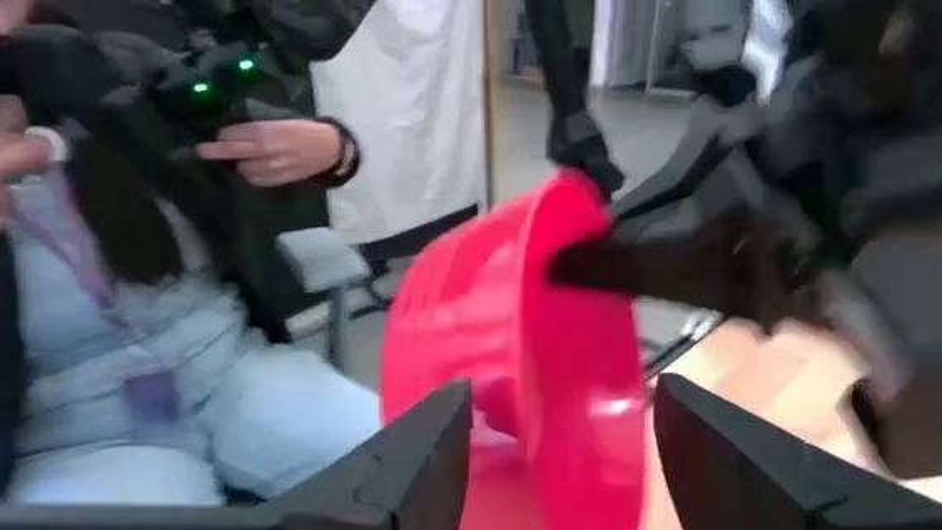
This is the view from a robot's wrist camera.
distance, fingertips to the red mini bowl at pixel (511,377) (mm): 16
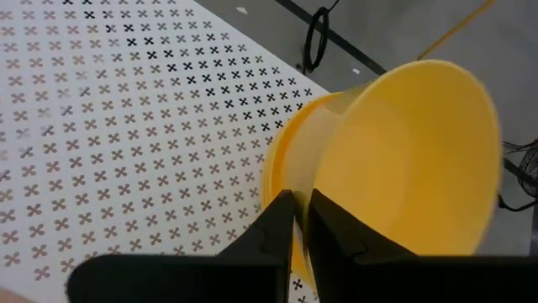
distance, fingertips to the yellow mini bowl at pixel (403,160) (mm): 87
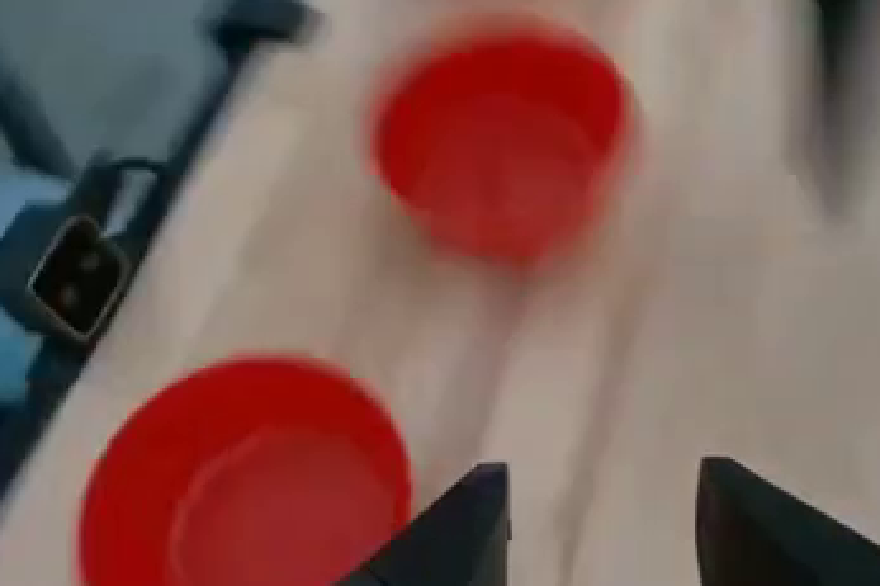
distance, fingertips to the red bowls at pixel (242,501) (mm): 252
